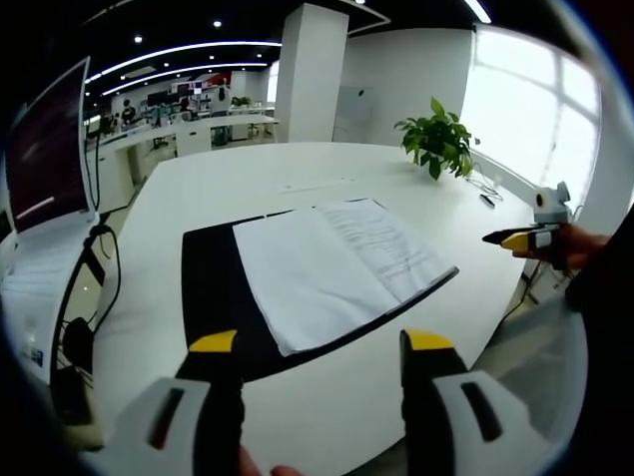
> What's the camera's distance to the spot at (x=150, y=325)?
Options: 56.3 cm | 34.6 cm | 13.0 cm | 21.2 cm
21.2 cm
> How far would I have to move to get from the spot at (x=356, y=142) to the spot at (x=392, y=246) in a straight line?
Options: 2088.5 cm | 334.1 cm | 615.4 cm | 1133.7 cm
334.1 cm
> The spot at (x=356, y=142) closer than the spot at (x=393, y=391)?
Options: No | Yes
No
